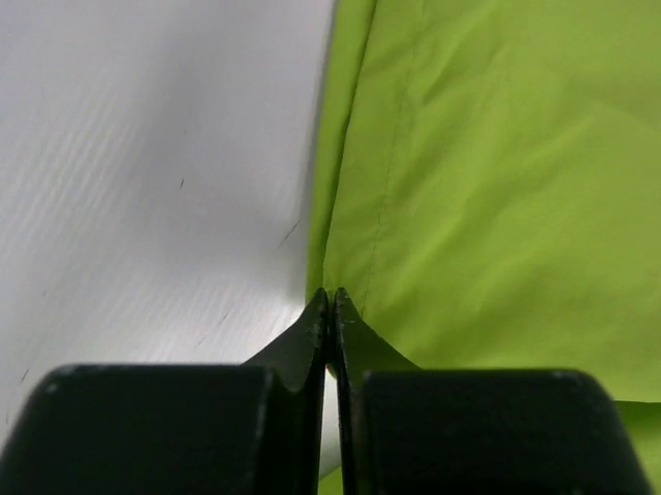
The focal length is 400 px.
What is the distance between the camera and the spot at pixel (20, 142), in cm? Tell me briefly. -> From the lens, the spot at pixel (20, 142) is about 12.8 centimetres away.
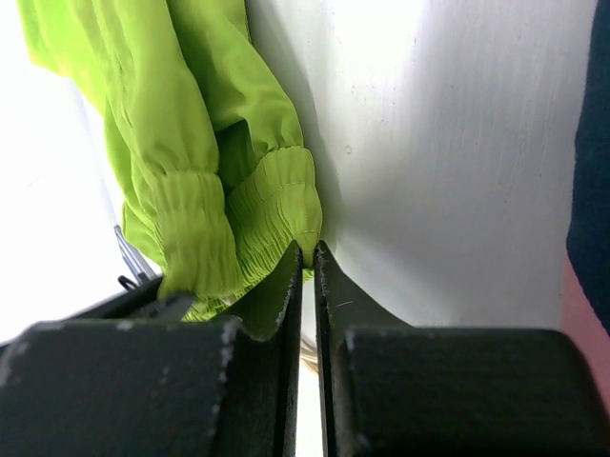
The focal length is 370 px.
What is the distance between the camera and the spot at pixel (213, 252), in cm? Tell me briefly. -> From the lens, the spot at pixel (213, 252) is about 13.9 centimetres away.
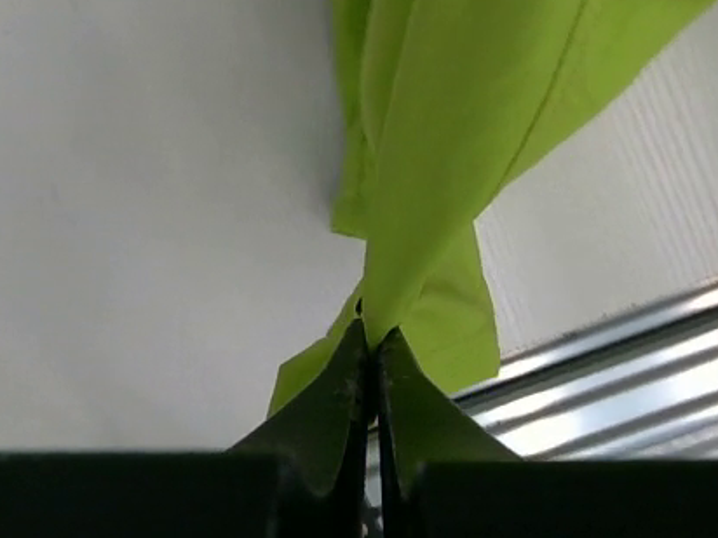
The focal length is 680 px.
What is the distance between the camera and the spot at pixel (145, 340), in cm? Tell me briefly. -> From the lens, the spot at pixel (145, 340) is about 43.9 centimetres away.
